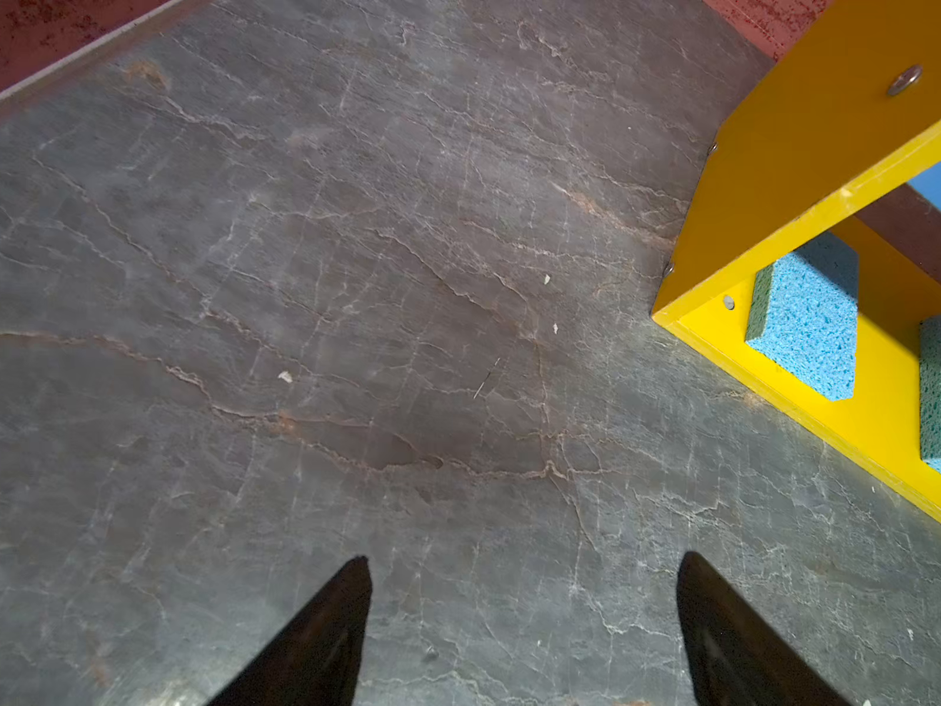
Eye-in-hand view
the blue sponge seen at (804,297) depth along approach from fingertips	0.191 m.
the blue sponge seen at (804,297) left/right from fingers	Right by 0.193 m.
